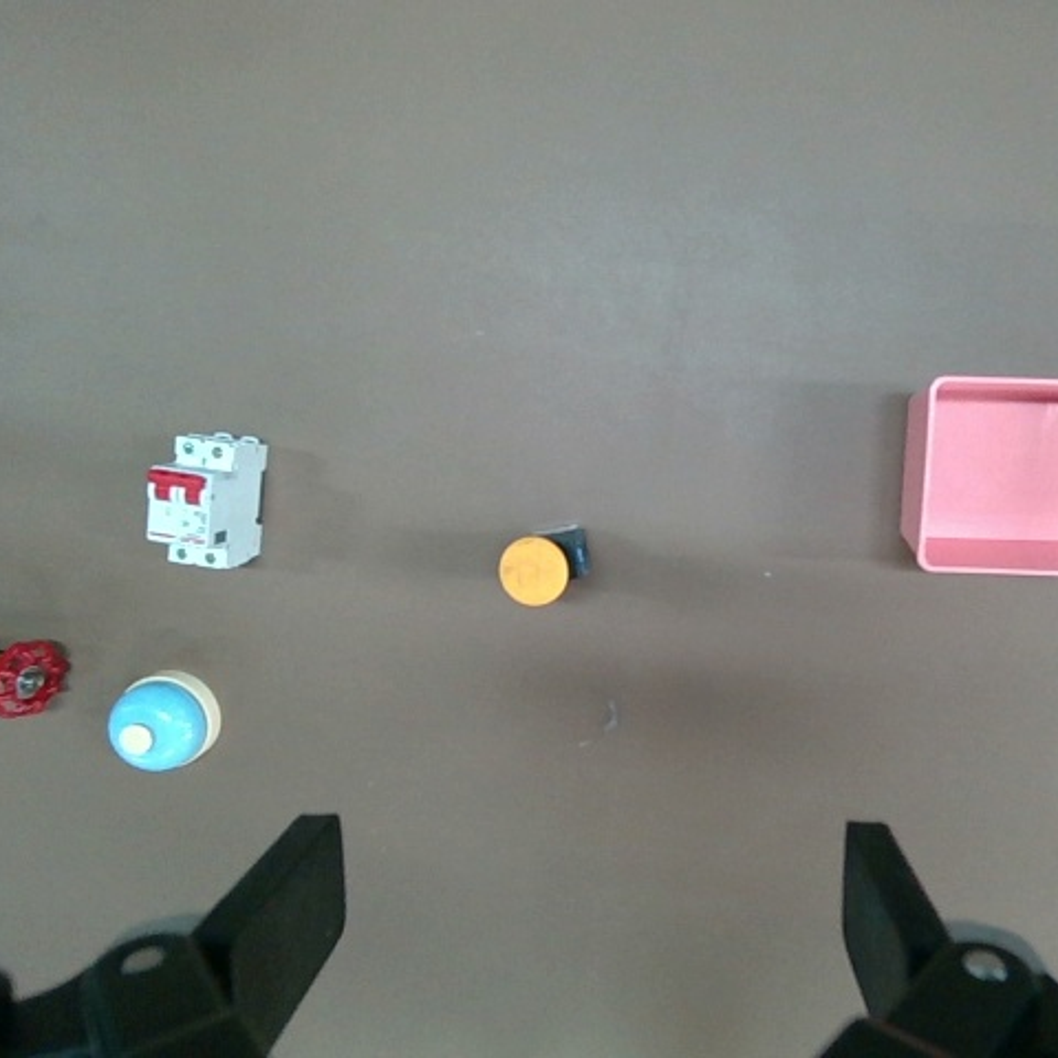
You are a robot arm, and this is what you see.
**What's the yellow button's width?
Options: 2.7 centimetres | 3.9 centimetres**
3.9 centimetres

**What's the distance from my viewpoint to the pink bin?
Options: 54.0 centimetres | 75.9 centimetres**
54.0 centimetres

